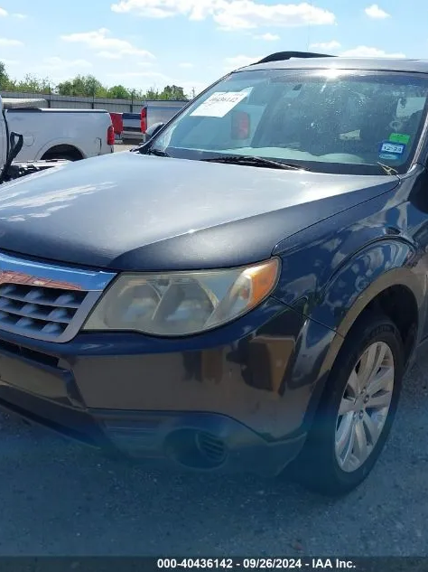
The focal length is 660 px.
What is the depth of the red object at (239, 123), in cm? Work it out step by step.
Edges: (240, 111), (240, 139)
Physical span ~ 16.0 cm
Span in pixels = 139 - 111 = 28 px
Distance = focal length * physical span / span in pixels = 660 * 16.0 / 28 = 377.1 cm
